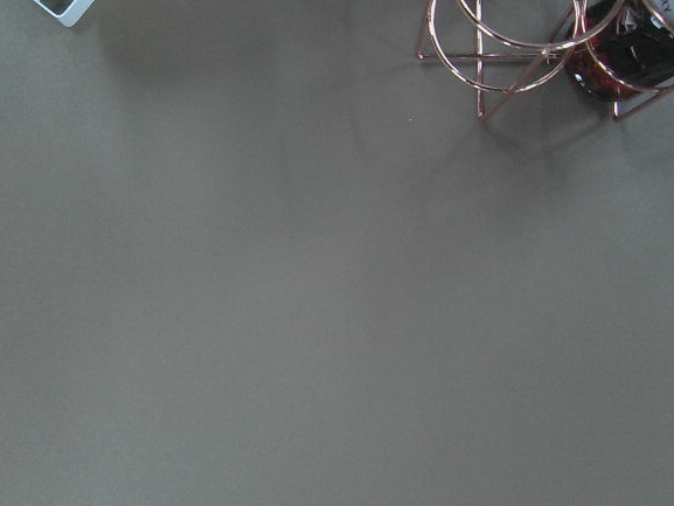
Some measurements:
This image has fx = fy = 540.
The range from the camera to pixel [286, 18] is 36.5 cm.
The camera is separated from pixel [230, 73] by 36.3 cm.
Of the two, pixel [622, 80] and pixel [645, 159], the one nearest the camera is pixel [622, 80].
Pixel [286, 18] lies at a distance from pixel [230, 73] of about 5.3 cm.
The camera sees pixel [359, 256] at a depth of 35.6 cm.
